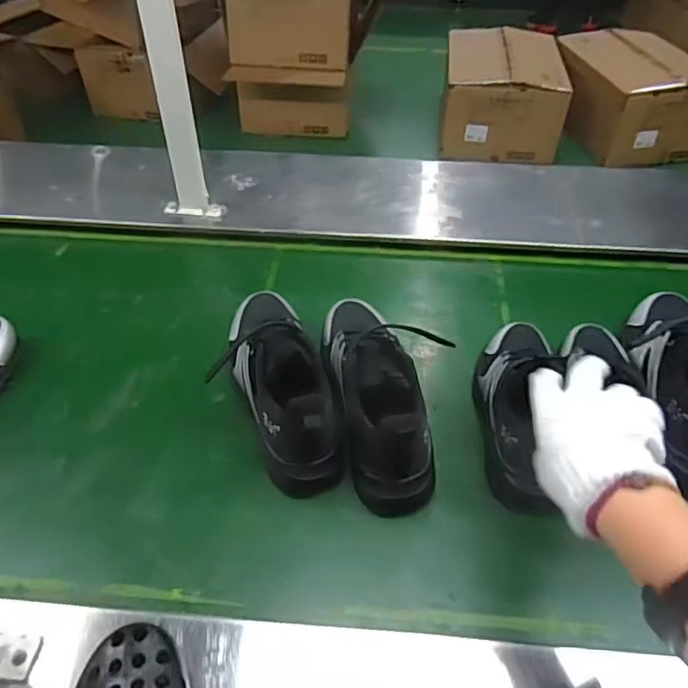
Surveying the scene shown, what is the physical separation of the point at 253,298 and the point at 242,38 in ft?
6.366

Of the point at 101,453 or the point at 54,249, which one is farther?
the point at 54,249

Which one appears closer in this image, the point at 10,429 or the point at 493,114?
the point at 10,429

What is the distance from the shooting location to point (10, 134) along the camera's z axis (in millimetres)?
2227

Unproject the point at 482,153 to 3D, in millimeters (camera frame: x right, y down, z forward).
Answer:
(607, -834, 2511)

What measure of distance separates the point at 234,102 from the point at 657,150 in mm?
1824

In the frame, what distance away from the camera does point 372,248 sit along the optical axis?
87.2cm

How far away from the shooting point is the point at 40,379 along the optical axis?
695mm

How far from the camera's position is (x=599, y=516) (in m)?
0.376

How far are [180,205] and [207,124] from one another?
75.12 inches

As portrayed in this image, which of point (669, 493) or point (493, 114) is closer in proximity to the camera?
point (669, 493)

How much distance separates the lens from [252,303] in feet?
2.388

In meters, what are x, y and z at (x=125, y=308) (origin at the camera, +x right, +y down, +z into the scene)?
(-0.303, -0.049, 0.795)

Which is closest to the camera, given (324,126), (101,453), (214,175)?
(101,453)

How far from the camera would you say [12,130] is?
2.225 meters

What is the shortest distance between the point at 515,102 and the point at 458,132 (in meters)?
0.251

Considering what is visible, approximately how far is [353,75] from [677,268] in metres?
1.905

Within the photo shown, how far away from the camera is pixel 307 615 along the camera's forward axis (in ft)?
1.663

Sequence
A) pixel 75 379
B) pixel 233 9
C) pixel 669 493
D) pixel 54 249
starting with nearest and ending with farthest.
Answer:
pixel 669 493 < pixel 75 379 < pixel 54 249 < pixel 233 9

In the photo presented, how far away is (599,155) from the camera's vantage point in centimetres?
246.0

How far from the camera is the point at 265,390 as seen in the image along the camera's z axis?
0.575 m

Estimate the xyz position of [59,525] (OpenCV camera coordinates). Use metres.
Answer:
(-0.280, 0.179, 0.564)

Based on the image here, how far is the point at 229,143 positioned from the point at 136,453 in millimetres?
2331
